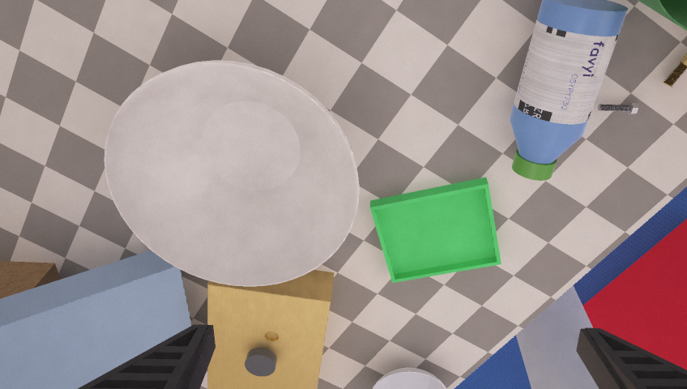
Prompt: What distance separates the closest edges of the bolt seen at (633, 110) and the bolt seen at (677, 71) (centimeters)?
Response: about 2cm

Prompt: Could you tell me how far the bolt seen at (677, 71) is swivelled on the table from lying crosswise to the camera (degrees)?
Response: about 64 degrees

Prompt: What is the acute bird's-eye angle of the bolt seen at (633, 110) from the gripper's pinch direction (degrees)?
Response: about 1 degree

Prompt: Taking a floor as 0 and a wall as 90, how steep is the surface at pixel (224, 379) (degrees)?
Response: about 0 degrees

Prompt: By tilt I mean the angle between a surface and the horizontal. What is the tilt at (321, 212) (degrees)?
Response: about 51 degrees

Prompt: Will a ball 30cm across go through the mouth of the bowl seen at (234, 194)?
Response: no

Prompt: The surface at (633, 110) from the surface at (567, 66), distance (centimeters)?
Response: about 9cm

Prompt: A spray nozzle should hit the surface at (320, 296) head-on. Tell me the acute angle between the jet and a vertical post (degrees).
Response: about 89 degrees

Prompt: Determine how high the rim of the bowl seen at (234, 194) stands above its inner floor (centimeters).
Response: about 7cm

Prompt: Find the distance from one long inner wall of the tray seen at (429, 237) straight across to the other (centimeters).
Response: about 8cm

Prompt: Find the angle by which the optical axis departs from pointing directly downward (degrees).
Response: about 31 degrees

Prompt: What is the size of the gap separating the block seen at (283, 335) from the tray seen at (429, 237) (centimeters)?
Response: about 5cm

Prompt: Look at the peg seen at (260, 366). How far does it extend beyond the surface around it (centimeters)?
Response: about 1cm

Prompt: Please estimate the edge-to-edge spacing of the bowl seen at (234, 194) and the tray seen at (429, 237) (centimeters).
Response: about 4cm

